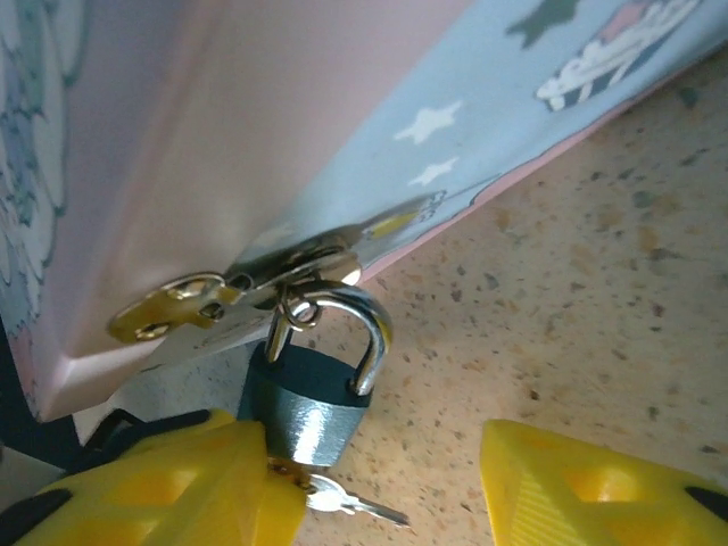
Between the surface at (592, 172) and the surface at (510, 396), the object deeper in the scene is the surface at (510, 396).
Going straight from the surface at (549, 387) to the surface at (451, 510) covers 0.050 meters.
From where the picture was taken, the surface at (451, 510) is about 0.118 meters away.
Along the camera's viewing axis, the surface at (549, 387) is 0.091 meters out.
